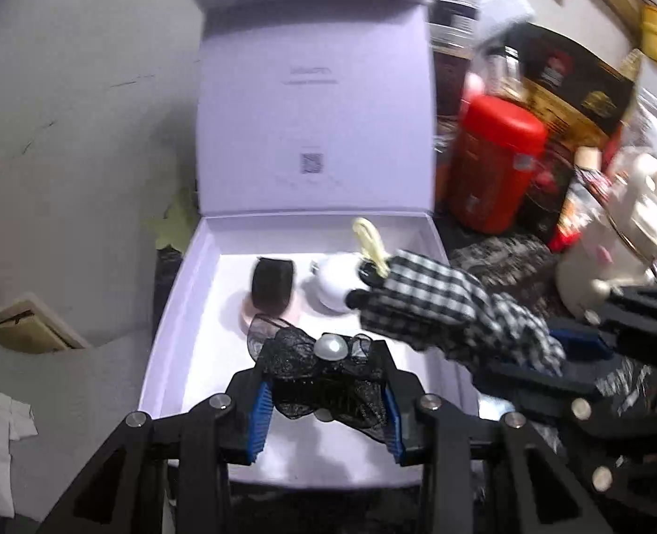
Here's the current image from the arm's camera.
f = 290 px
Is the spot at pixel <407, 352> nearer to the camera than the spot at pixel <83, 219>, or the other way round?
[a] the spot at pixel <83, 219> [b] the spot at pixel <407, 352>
[b] the spot at pixel <407, 352>
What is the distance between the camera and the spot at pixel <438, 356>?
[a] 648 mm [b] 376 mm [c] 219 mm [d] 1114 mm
[c] 219 mm
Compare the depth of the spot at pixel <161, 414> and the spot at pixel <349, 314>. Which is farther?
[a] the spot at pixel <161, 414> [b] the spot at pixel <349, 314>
[b] the spot at pixel <349, 314>
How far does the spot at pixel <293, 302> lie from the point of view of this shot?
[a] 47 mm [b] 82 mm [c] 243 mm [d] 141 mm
[c] 243 mm
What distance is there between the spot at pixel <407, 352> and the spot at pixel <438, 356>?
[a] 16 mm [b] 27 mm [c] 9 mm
[b] 27 mm
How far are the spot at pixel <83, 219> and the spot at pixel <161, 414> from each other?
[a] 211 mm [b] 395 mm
[b] 395 mm
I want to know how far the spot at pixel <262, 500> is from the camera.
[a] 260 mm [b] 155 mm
[b] 155 mm
